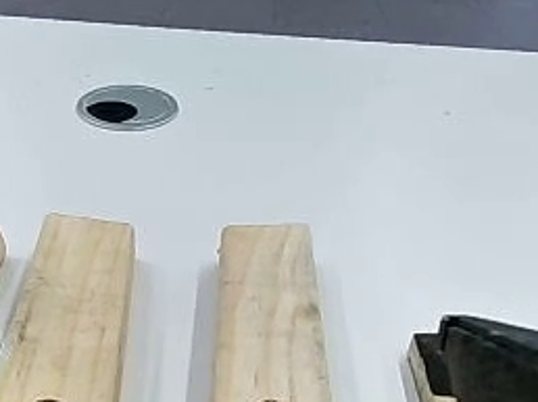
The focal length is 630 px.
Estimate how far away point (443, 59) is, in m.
0.445
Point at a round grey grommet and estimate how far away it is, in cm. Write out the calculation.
Pixel: (115, 107)
Endpoints: (78, 108), (176, 108)
Size in pixels = 176 − 78 = 98 px
Physical size ≈ 5.6 cm
Depth = focal length × physical size / size in pixels = 630 × 5.6 / 98 = 36.0 cm
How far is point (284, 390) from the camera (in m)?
0.187
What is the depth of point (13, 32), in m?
0.444
